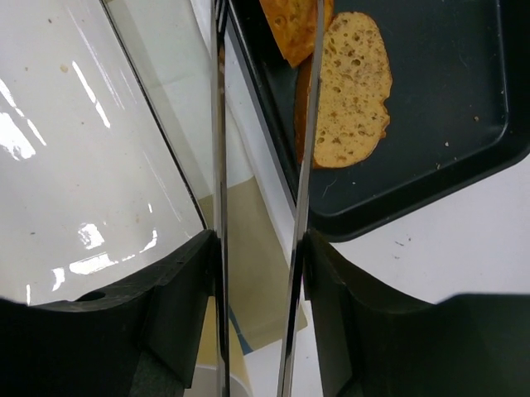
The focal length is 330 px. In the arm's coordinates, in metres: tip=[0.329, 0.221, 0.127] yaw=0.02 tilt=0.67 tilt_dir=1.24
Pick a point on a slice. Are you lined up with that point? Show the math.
Slice: pixel (354, 119)
Going straight down, the gripper lands at: (230, 189)
Gap right in the image ≈ 0.092 m
Gap up in the image ≈ 0.050 m
Image right, in the arm's axes = (cos(yaw), sin(yaw)) = (cos(0.02), sin(0.02)) = (1.000, 0.020)
Image up, in the arm's axes = (-sin(yaw), cos(yaw)) = (-0.020, 1.000)
Move = gap right · image right + gap up · image up = 0.092 · (1.000, 0.020) + 0.050 · (-0.020, 1.000) = (0.091, 0.052) m
New position = tip + move = (0.329, 0.221) + (0.091, 0.052) = (0.420, 0.273) m
Distance to move = √(0.091² + 0.052²) = 0.105 m
Lined up (within 0.02 m)? 0.105 ≥ 0.02, so no
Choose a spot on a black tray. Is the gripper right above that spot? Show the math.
Black tray: pixel (459, 53)
Going straight down, the gripper lands at: (230, 189)
Gap right in the image ≈ 0.199 m
Gap up in the image ≈ 0.105 m
Image right, in the arm's axes = (cos(yaw), sin(yaw)) = (cos(0.02), sin(0.02)) = (1.000, 0.020)
Image up, in the arm's axes = (-sin(yaw), cos(yaw)) = (-0.020, 1.000)
Move = gap right · image right + gap up · image up = 0.199 · (1.000, 0.020) + 0.105 · (-0.020, 1.000) = (0.197, 0.109) m
New position = tip + move = (0.329, 0.221) + (0.197, 0.109) = (0.526, 0.330) m
Distance to move = √(0.197² + 0.109²) = 0.225 m
Lined up (within 0.02 m)? 0.225 ≥ 0.02, so no
